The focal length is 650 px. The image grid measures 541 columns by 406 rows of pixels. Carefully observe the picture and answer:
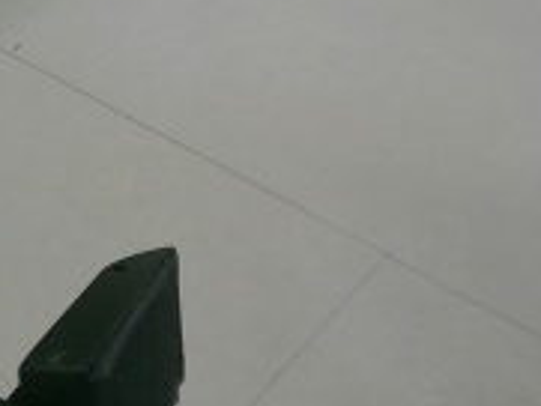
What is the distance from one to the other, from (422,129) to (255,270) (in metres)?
0.07

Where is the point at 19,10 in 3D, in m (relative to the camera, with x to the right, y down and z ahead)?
(-0.114, -0.087, 0.314)

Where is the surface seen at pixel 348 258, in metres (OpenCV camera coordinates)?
(0.023, 0.016, 0.185)

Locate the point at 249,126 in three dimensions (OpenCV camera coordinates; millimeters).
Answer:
(-7, -26, 231)

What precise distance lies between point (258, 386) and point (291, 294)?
0.03 metres

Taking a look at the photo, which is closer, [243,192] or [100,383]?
[100,383]

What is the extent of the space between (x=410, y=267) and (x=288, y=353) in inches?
1.66

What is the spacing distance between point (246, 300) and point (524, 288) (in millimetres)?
76

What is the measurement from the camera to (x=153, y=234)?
205mm

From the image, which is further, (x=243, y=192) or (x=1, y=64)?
(x=1, y=64)

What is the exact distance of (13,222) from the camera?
0.727 ft

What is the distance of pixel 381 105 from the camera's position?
225 millimetres

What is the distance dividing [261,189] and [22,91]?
12.1cm

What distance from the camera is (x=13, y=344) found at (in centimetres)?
18.7

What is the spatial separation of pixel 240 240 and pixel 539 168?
9.3 cm

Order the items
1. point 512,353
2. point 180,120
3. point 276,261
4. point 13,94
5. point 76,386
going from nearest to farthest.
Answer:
1. point 76,386
2. point 512,353
3. point 276,261
4. point 180,120
5. point 13,94

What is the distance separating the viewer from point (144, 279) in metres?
0.09

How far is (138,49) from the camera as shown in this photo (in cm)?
27.5

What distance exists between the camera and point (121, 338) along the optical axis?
7.5cm

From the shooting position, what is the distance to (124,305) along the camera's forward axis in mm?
82

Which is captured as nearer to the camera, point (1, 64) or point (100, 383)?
point (100, 383)

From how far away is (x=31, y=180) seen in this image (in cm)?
23.4

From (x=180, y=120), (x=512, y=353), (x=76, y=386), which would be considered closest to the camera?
(x=76, y=386)
